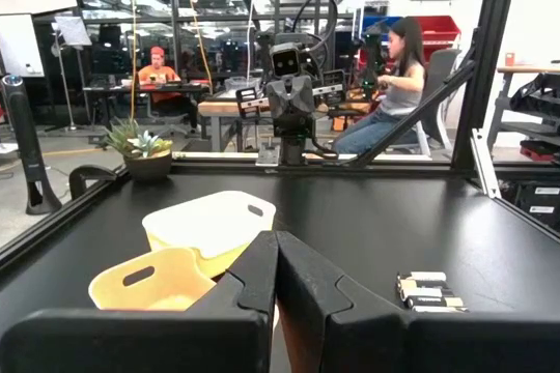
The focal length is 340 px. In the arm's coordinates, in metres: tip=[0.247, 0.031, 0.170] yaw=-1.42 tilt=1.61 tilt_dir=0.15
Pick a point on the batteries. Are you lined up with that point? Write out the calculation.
Batteries: pixel (430, 291)
Going straight down, the gripper lands: below the image
Error right in the image ≈ 0.178 m
Error up in the image ≈ 0.202 m
Image right, in the arm's axes = (cos(yaw), sin(yaw)) = (cos(-1.42), sin(-1.42)) = (0.150, -0.989)
Image up, in the arm's axes = (-sin(yaw), cos(yaw)) = (0.989, 0.150)
Move = error right × image right + error up × image up = 0.178 × (0.150, -0.989) + 0.202 × (0.989, 0.150) = (0.226, -0.146) m
Target = tip + move = (0.247, 0.031) + (0.226, -0.146) = (0.473, -0.115) m
Distance to move = √(0.226² + (-0.146)²) = 0.269 m
Lined up (within 0.02 m)? 0.269 ≥ 0.02, so no
